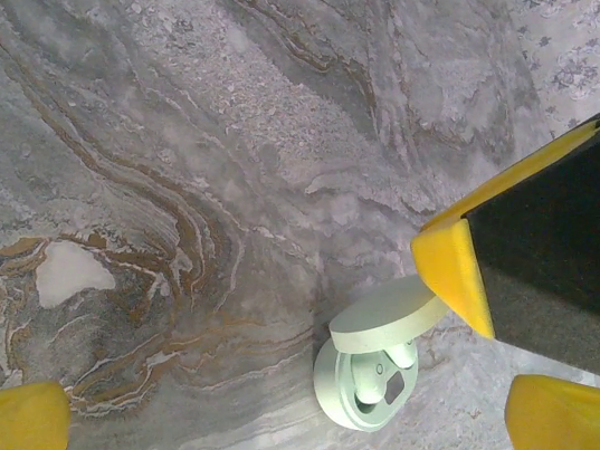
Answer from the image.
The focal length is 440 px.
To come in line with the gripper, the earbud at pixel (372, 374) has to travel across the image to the left.
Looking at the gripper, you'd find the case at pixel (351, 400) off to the right in this shot.
